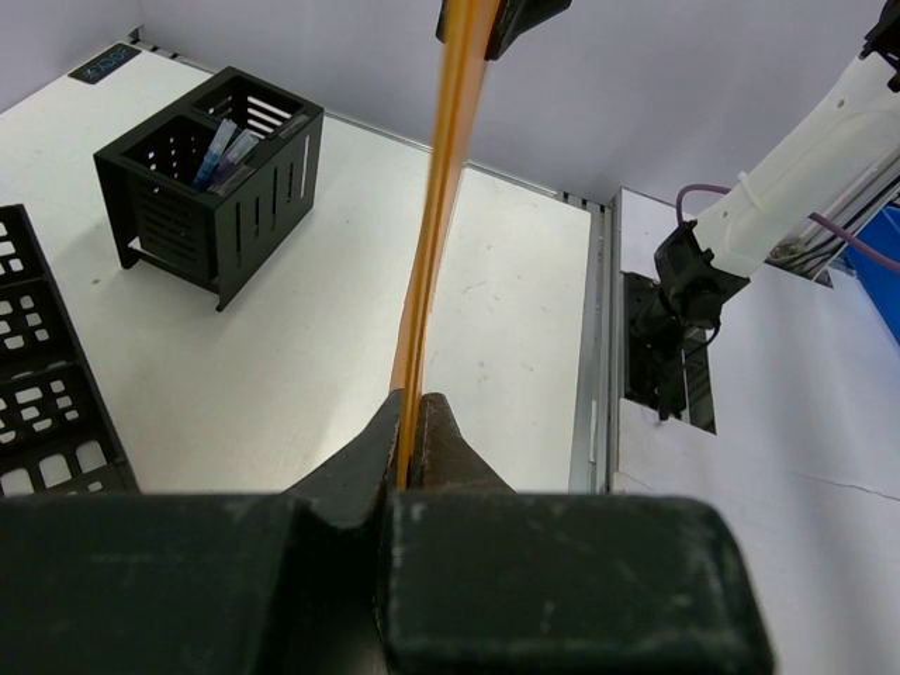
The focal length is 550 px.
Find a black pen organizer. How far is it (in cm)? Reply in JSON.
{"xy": [214, 235], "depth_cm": 45.6}
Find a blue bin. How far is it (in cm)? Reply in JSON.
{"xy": [882, 232], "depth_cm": 83.0}
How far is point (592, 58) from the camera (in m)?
0.706
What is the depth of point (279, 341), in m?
0.528
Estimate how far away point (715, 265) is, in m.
0.529
